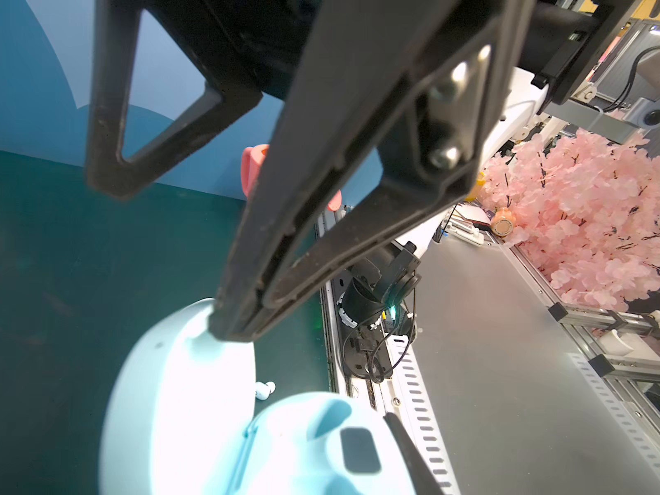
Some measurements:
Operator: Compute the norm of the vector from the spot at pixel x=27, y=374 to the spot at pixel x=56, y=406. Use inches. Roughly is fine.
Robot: 2 in
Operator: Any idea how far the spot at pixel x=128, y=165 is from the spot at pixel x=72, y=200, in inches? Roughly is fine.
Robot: 18 in
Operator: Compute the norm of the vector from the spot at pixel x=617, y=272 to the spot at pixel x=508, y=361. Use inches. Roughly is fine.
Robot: 16 in
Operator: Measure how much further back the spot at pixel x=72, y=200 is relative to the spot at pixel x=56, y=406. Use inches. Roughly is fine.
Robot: 7 in
